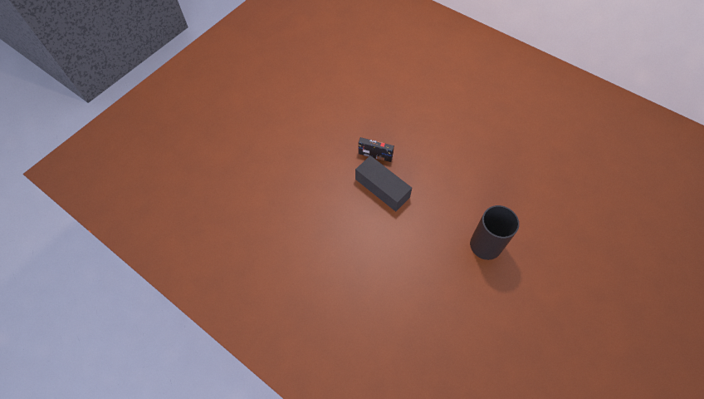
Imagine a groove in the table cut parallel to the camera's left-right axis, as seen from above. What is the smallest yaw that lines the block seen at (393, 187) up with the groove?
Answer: 43 deg
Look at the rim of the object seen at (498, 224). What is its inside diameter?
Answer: 2.4in
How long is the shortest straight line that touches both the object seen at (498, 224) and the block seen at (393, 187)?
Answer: 5.8in
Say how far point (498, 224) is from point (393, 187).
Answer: 8.5in
